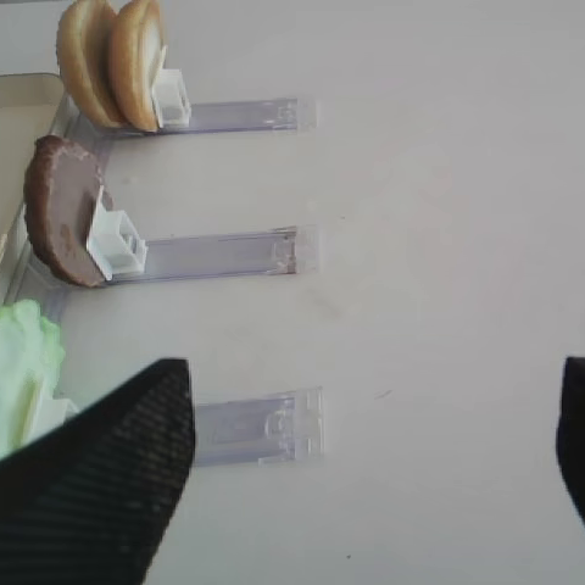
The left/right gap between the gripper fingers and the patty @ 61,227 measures 16 centimetres left.
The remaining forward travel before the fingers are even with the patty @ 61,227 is 19 centimetres.
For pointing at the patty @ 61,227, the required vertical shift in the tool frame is down.
